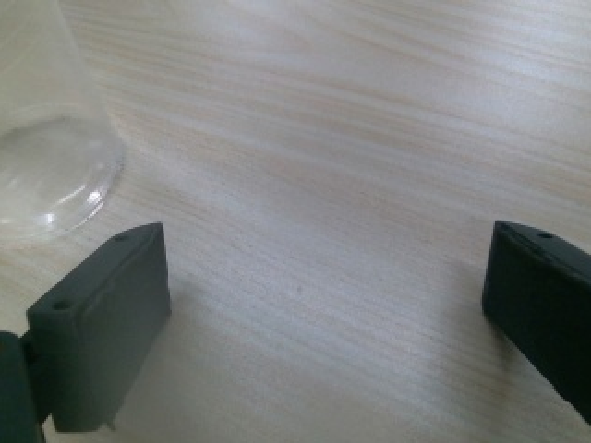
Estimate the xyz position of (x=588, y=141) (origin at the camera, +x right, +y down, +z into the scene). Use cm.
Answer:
(10.0, -2.8, 13.8)

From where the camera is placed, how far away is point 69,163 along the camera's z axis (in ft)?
0.44

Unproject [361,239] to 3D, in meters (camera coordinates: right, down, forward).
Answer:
(0.020, 0.005, 0.123)

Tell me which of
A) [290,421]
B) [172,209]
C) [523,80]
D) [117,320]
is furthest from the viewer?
[523,80]

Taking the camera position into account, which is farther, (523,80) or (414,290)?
(523,80)

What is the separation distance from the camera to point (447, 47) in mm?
160

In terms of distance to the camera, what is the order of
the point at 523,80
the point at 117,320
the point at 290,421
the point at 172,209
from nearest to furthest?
the point at 117,320 → the point at 290,421 → the point at 172,209 → the point at 523,80

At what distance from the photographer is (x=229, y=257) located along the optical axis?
121 millimetres

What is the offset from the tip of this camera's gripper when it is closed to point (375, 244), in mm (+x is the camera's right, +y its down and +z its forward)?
(17, 1, 10)

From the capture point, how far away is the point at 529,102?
0.479ft

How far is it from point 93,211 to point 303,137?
0.07 m

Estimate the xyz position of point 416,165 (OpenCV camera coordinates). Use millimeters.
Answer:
(40, -19, 134)

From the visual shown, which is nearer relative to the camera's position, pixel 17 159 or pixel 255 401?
pixel 255 401

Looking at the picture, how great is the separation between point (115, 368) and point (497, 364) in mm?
93

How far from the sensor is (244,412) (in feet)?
0.33

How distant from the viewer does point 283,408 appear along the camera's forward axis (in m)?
0.10

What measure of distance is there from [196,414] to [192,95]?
10.8 cm

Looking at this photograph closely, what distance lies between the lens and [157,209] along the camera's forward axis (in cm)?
12.9

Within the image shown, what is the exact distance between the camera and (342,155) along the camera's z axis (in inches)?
5.38

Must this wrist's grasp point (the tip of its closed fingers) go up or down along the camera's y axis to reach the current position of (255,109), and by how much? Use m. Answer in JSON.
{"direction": "up", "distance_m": 0.047}

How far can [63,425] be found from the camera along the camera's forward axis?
0.07 metres

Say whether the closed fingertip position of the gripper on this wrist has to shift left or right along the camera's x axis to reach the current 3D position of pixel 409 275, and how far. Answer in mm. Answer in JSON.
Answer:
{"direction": "right", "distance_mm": 25}

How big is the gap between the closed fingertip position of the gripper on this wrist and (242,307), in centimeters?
2.9

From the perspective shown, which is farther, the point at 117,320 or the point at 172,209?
the point at 172,209

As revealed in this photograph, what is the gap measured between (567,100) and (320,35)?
0.10 m

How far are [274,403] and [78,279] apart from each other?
5.8 centimetres

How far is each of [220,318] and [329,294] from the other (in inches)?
1.24
